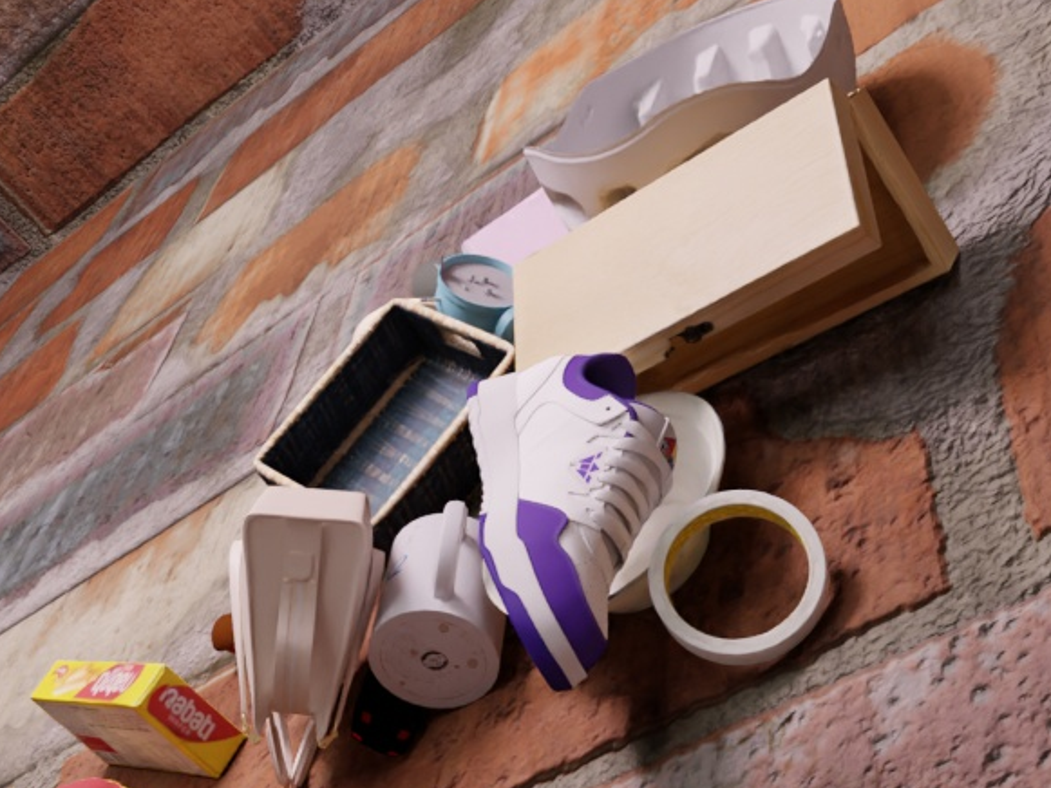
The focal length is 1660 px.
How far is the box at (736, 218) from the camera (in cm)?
105.2
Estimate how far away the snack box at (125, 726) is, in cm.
128.9
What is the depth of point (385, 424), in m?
1.25
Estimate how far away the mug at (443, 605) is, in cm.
106.5
